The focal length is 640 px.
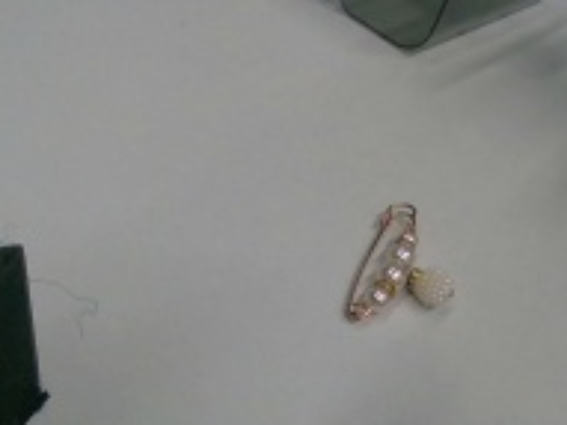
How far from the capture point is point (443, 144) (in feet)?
0.902

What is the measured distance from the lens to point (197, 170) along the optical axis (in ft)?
0.728

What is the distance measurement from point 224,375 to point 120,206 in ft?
0.217

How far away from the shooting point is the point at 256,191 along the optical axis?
0.222 meters

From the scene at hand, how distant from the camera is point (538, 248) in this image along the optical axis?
0.239 m

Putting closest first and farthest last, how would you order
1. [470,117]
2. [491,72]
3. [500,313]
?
[500,313] → [470,117] → [491,72]

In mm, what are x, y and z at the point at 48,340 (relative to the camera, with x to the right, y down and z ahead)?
(-59, 32, 161)

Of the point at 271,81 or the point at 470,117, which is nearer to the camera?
the point at 271,81

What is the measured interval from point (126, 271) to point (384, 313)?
0.078 meters

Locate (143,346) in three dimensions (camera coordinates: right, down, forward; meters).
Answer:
(-0.036, 0.035, 0.166)

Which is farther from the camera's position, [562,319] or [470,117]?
[470,117]

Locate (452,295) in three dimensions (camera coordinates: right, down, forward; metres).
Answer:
(0.055, 0.027, 0.209)

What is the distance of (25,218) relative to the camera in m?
0.187

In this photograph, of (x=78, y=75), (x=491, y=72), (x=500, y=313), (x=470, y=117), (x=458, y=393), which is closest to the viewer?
(x=458, y=393)

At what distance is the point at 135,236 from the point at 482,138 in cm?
16.7

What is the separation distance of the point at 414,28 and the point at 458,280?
15.5 cm

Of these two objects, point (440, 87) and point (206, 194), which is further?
point (440, 87)

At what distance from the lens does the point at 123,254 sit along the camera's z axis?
7.35 inches

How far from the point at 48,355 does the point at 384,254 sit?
0.108 m

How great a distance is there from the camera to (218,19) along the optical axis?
30.4 centimetres

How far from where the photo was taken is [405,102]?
29.2 centimetres

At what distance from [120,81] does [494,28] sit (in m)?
0.240

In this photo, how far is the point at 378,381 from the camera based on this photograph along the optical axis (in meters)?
0.177
